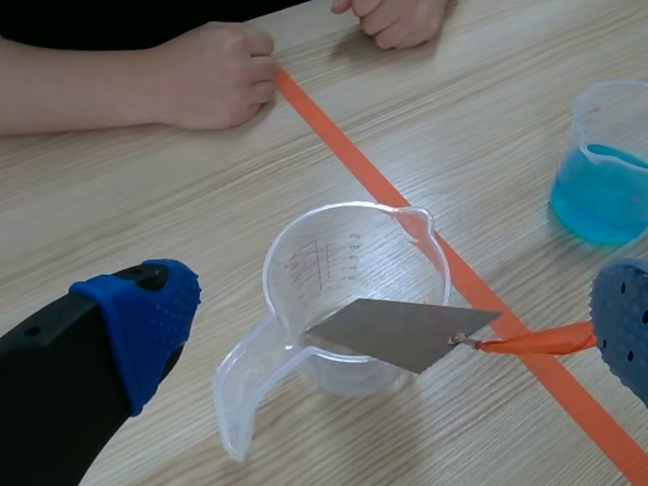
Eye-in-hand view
Between pixel x=162, y=481 and pixel x=580, y=247, which is nearer the lens? -> pixel x=162, y=481
Find the real distance, not the image one, between pixel x=261, y=346 and pixel x=162, y=481. Report lengths in cm. Round it. Just the number. -> 11
pixel x=572, y=258 vs pixel x=261, y=346, which is further away -> pixel x=572, y=258
Estimate how far from the lens pixel x=492, y=392 is. Report lengths in cm. Round it. Just the number. -> 29
